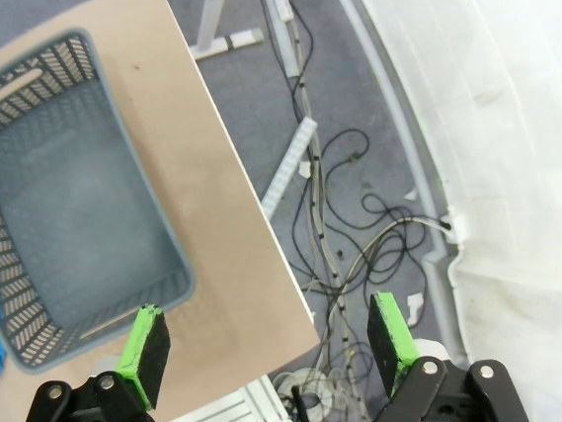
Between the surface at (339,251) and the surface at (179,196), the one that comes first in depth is the surface at (179,196).
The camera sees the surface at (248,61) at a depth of 53.7 inches.
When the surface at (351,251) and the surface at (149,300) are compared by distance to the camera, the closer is the surface at (149,300).
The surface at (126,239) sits 16.3 inches from the camera.
